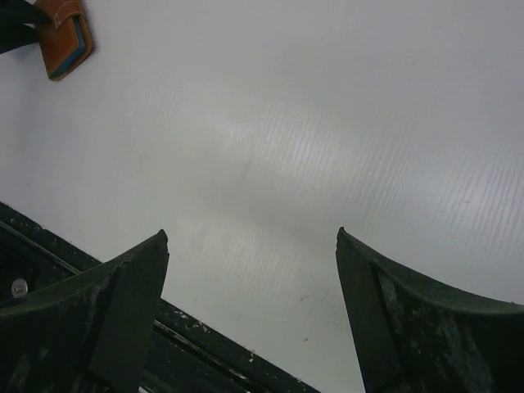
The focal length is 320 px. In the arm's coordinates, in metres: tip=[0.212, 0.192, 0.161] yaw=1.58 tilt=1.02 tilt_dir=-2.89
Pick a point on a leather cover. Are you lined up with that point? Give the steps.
Leather cover: at (66, 41)
Spot straight below the gripper: (316, 236)
Offset right in the image ≈ -0.295 m
Offset up in the image ≈ 0.236 m
Image right, in the arm's axes = (cos(yaw), sin(yaw)) = (cos(1.58), sin(1.58)) = (-0.009, 1.000)
Image up, in the arm's axes = (-sin(yaw), cos(yaw)) = (-1.000, -0.009)
Move = offset right × image right + offset up × image up = -0.295 × (-0.009, 1.000) + 0.236 × (-1.000, -0.009) = (-0.233, -0.297) m
New position = tip + move = (0.212, 0.192) + (-0.233, -0.297) = (-0.021, -0.105) m
Length of the move = √((-0.233)² + (-0.297)²) = 0.377 m
Lined up (within 0.02 m)? 0.377 ≥ 0.02, so no
